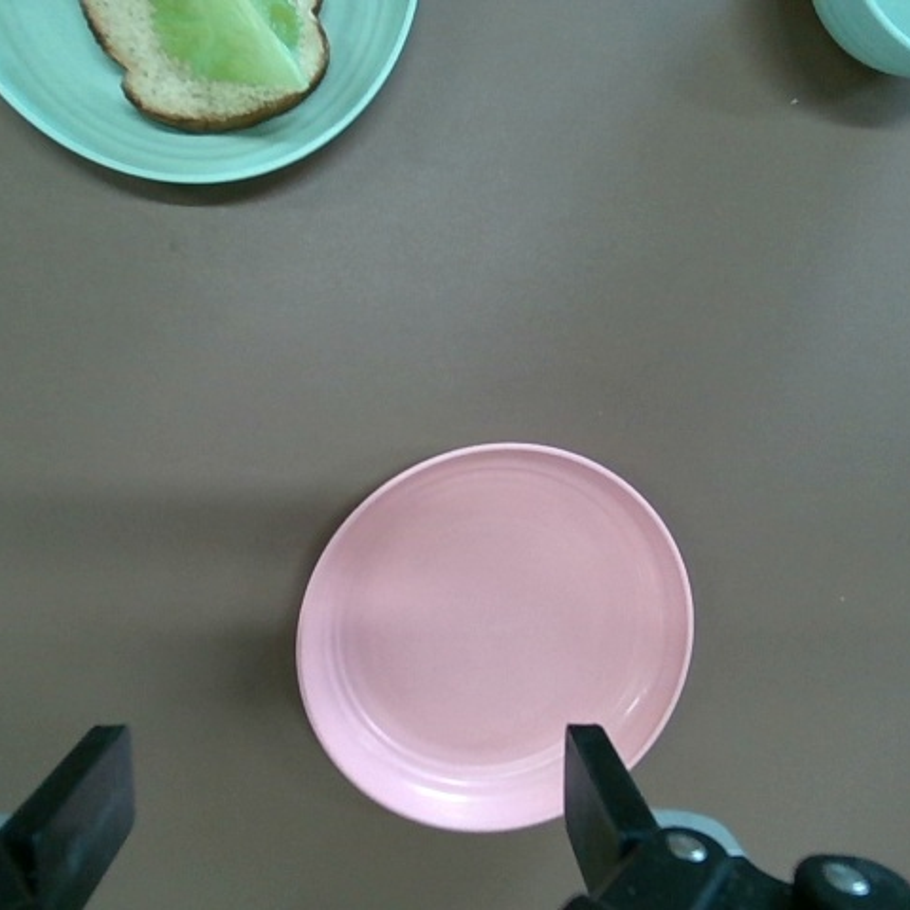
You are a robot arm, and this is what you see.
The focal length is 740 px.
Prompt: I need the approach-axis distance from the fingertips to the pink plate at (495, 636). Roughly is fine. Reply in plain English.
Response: Looking down the gripper's axis, the fingertips are behind the pink plate at (495, 636) by 22 centimeters.

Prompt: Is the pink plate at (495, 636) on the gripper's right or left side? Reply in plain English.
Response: To center on the pink plate at (495, 636), the arm must translate right.

